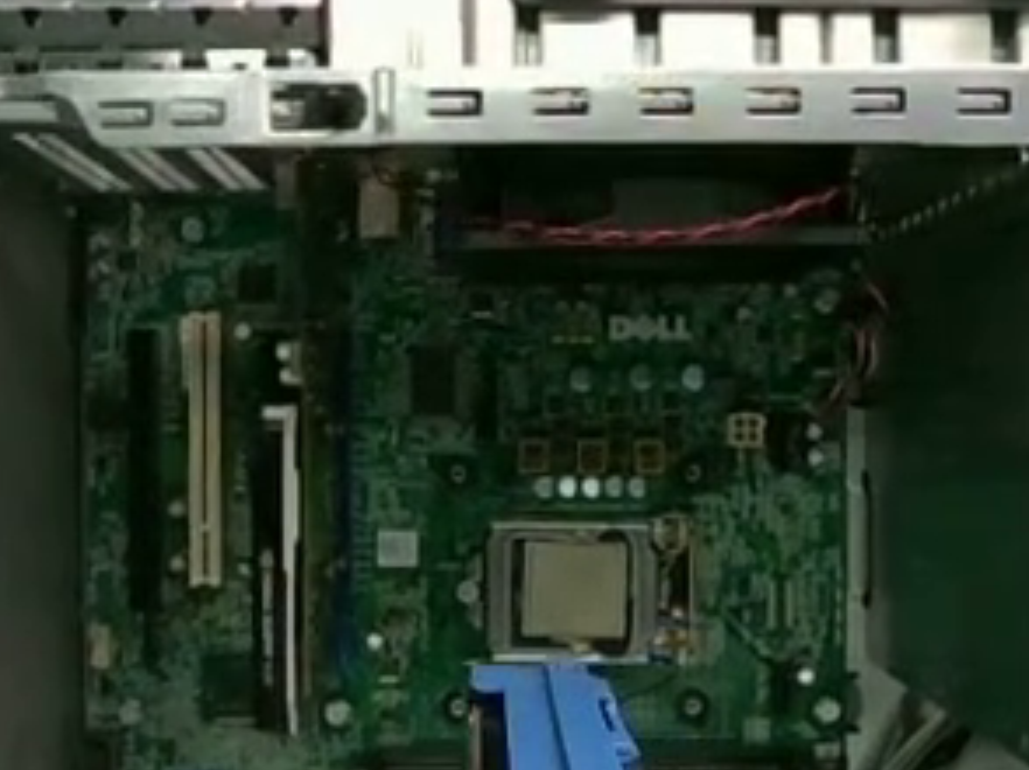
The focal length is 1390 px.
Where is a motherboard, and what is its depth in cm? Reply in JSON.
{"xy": [400, 449], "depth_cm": 44.1}
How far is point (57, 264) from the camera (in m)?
0.415
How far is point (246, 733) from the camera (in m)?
0.440
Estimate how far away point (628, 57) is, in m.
0.457
